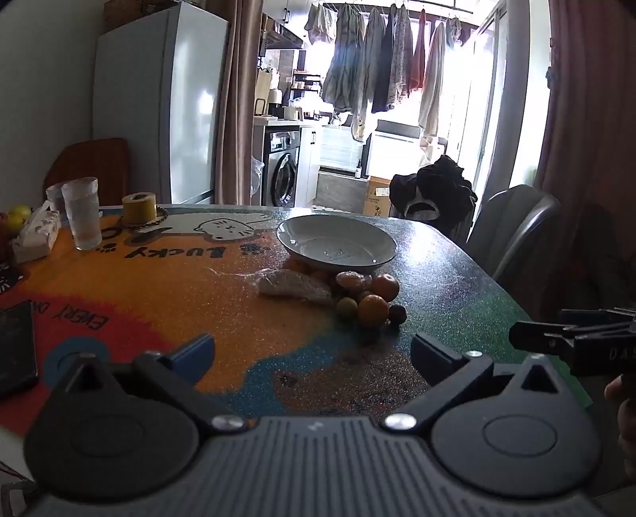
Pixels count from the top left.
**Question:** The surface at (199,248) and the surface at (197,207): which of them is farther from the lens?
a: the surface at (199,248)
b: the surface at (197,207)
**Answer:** b

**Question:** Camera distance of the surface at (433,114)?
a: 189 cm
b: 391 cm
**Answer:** a

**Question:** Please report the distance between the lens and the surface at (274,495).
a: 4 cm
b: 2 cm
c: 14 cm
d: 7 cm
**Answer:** a

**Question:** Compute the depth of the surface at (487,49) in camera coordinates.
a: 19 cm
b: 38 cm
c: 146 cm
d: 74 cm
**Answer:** c

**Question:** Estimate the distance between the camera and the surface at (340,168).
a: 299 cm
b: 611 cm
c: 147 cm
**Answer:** a

